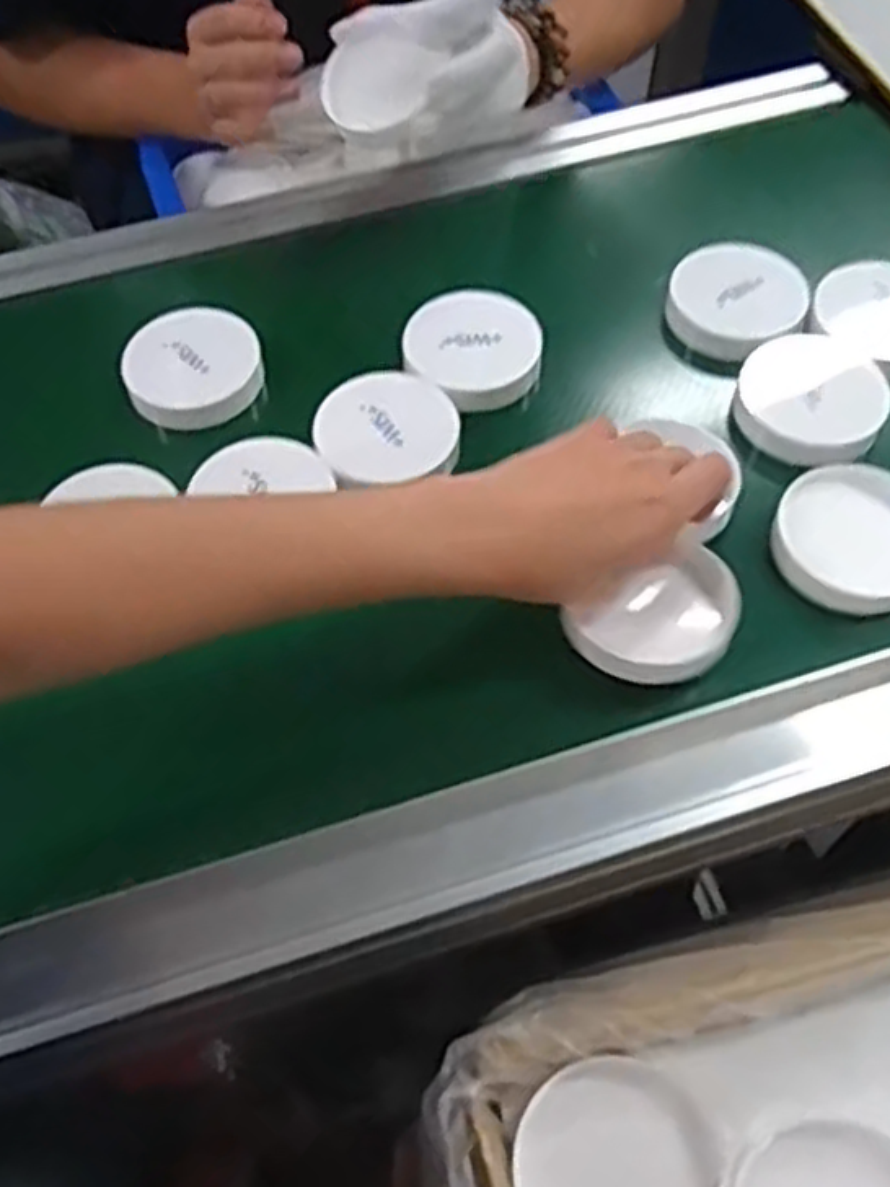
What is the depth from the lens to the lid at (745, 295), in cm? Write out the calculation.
Edges: (665, 301), (810, 301)
Physical size across the line of sight ≈ 8.5 cm
Size in pixels = 810 - 665 = 145 px
Focal length ≈ 1050 px
Depth = focal length × physical size / size in pixels = 1050 × 8.5 / 145 = 61.6 cm
